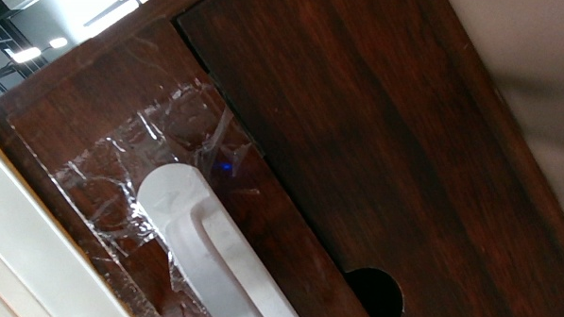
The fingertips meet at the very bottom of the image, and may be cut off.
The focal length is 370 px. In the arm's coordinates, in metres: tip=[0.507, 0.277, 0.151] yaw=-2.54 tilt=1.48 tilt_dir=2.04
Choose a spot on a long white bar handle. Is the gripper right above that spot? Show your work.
Long white bar handle: pixel (237, 285)
Spot straight below the gripper: (546, 104)
Error right in the picture ≈ -0.013 m
Error up in the picture ≈ 0.011 m, after correcting for the viewing angle (in raw pixels, the point is below the landing spot)
Picture right, in the arm's axes = (cos(yaw), sin(yaw)) = (cos(-2.54), sin(-2.54)) = (-0.824, -0.566)
Picture up, in the arm's axes = (-sin(yaw), cos(yaw)) = (0.566, -0.824)
Move = error right * picture right + error up * picture up = -0.013 * (-0.824, -0.566) + 0.011 * (0.566, -0.824) = (0.017, -0.002) m
New position = tip + move = (0.507, 0.277) + (0.017, -0.002) = (0.524, 0.275) m
Distance to move = sqrt(0.017^2 + (-0.002)^2) = 0.017 m
Lined up (within 0.02 m)? 0.017 < 0.02, so yes
